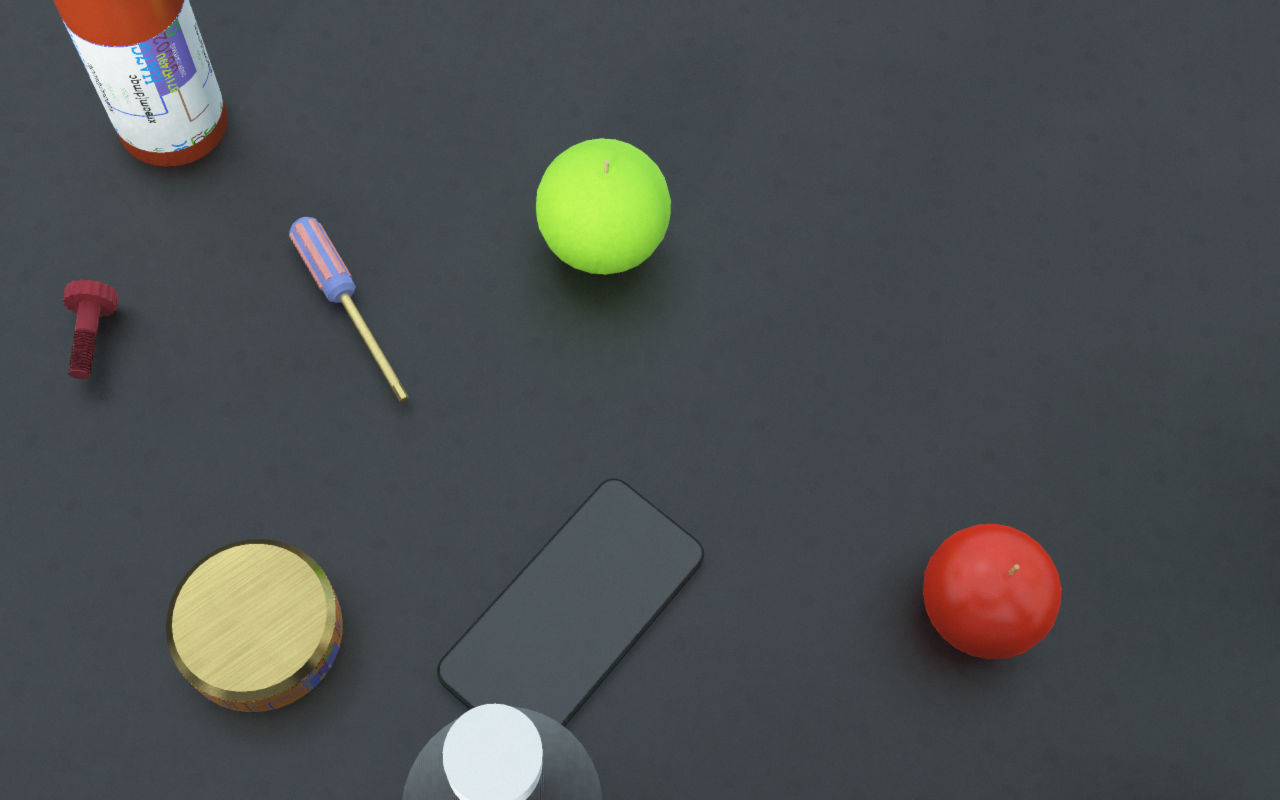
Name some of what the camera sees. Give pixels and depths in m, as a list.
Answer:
- phone (574,607): 0.730 m
- can (254,625): 0.688 m

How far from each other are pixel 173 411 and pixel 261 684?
18.2 cm

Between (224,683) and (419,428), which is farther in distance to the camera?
(419,428)

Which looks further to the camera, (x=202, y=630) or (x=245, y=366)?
(x=245, y=366)

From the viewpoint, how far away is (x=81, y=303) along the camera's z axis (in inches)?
30.44

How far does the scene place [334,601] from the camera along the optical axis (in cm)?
70.0

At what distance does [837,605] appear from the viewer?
74.9 centimetres

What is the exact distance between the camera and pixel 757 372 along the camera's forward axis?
0.805m

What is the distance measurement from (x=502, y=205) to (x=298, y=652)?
1.004 ft

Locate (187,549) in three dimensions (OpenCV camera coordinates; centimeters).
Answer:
(-24.6, 8.1, 73.8)

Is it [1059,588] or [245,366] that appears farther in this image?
[245,366]

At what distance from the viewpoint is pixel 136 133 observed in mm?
808

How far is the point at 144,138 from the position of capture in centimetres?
81.1

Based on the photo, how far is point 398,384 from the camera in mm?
773

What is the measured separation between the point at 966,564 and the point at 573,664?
21.2cm

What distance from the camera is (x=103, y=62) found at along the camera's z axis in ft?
2.453

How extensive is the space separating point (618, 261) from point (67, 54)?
389 mm

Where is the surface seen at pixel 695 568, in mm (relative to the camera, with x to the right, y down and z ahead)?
(30, 92, 745)
